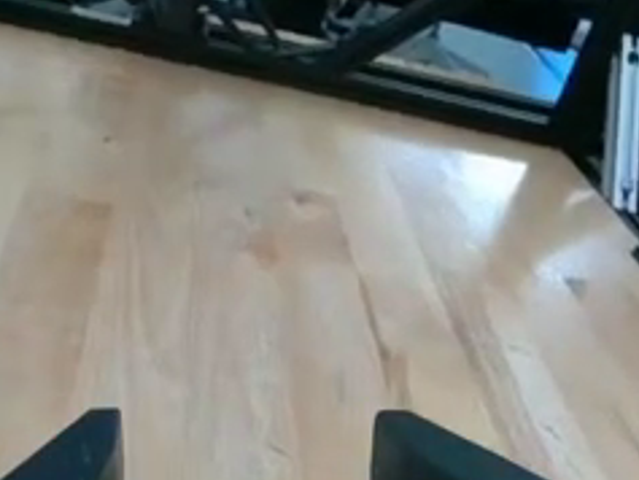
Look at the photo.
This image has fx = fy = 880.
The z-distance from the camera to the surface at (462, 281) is 52.7 cm.
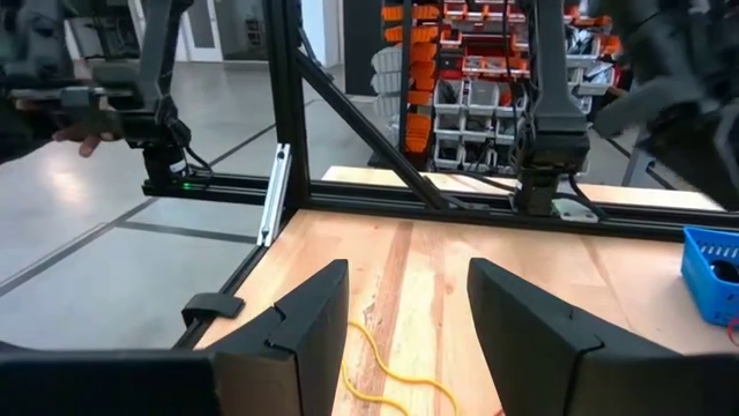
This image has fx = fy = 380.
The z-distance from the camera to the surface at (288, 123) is 53.2 cm.
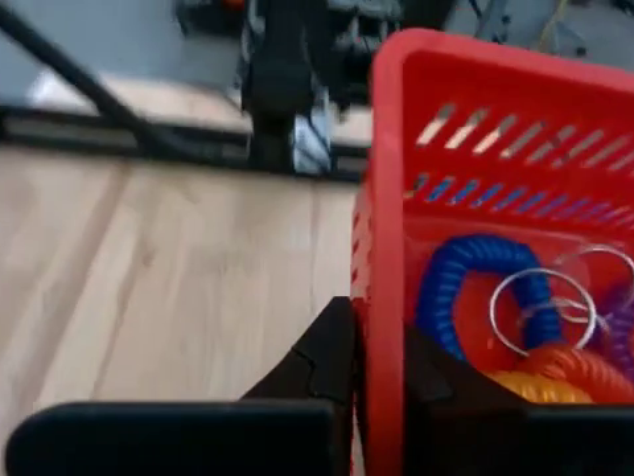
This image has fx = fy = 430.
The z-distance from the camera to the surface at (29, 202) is 48.4 cm.
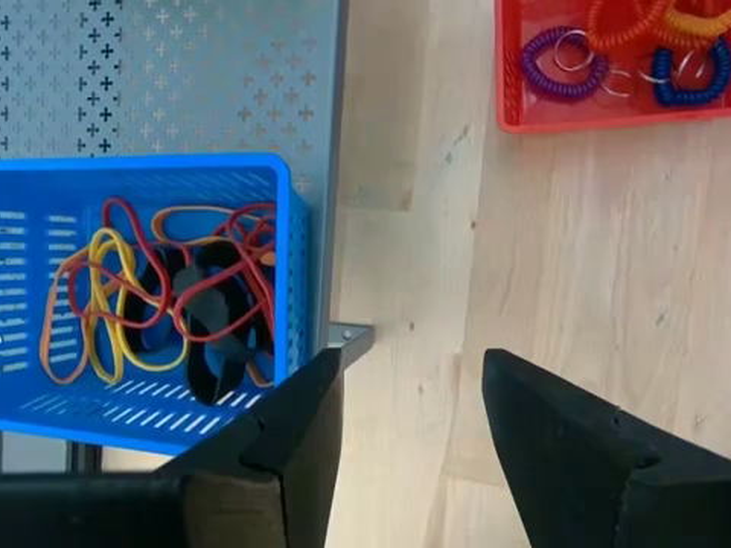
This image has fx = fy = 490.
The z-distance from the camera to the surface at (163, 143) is 24.6 cm.
